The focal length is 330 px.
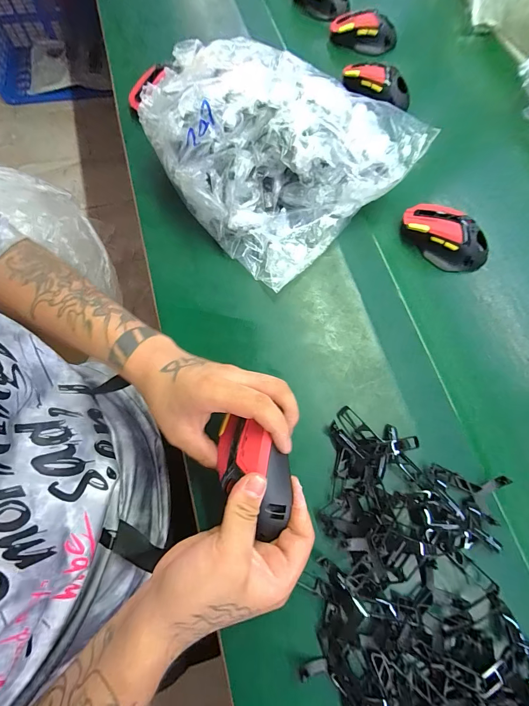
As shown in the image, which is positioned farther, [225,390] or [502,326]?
[502,326]

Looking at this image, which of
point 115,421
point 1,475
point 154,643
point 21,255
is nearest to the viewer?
point 154,643

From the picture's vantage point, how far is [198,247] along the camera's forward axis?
0.430m

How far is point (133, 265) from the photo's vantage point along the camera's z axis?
121.4cm

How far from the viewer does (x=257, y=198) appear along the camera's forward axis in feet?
1.390

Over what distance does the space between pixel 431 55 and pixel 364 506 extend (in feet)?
2.813

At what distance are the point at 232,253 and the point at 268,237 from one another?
5.0cm

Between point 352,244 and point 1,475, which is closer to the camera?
point 1,475

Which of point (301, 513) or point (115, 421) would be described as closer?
point (301, 513)

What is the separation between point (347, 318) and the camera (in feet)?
1.308

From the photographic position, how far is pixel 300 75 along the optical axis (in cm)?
39.1

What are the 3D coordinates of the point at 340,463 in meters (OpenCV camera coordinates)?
(0.080, 0.115, 0.341)

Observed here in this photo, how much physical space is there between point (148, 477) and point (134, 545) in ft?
0.283

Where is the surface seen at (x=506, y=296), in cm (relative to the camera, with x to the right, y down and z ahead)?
(30.9, -7.3, 41.7)

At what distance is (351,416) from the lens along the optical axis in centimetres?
35.3

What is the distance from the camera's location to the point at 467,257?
0.414 m

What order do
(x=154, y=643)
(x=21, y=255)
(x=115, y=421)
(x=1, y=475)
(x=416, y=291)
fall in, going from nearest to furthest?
(x=154, y=643)
(x=1, y=475)
(x=21, y=255)
(x=115, y=421)
(x=416, y=291)

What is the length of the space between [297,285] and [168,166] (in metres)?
0.216

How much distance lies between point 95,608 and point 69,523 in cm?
10.6

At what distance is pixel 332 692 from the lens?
0.281 meters

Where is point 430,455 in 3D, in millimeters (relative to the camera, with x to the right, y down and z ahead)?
(174, 107, 341)

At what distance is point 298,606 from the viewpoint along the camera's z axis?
0.996 feet

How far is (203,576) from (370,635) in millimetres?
188
